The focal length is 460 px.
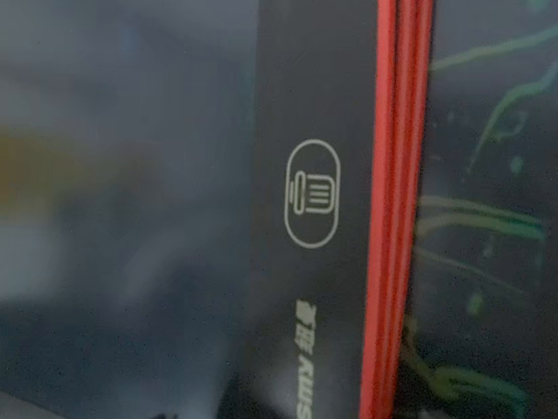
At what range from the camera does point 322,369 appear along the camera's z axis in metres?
0.092

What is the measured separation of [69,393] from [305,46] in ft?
0.353

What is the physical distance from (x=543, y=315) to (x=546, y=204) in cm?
1.9

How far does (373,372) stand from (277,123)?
0.049m

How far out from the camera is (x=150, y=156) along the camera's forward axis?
116mm

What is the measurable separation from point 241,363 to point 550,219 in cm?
6.8

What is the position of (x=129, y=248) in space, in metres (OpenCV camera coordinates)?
(-0.038, 0.009, 0.121)

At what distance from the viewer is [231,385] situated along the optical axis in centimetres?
10.4

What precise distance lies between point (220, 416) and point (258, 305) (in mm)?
25

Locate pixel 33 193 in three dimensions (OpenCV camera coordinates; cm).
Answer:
(-7.1, -0.5, 13.7)

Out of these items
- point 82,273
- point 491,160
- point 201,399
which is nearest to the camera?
point 491,160

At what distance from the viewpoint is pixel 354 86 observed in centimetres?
8.6

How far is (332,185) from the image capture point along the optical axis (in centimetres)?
9.0

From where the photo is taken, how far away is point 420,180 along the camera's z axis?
0.091 meters

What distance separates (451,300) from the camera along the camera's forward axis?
0.088 m

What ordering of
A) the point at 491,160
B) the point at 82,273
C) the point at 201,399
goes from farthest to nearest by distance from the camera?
the point at 82,273 → the point at 201,399 → the point at 491,160

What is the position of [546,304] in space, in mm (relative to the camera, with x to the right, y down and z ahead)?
(48, 16, 81)

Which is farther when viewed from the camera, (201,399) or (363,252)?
(201,399)

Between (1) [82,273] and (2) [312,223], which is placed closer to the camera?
(2) [312,223]

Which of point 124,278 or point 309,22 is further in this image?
point 124,278

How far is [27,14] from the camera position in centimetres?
13.4

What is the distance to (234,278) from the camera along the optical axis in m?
0.104

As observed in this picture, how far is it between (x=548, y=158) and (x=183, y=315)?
0.274 feet
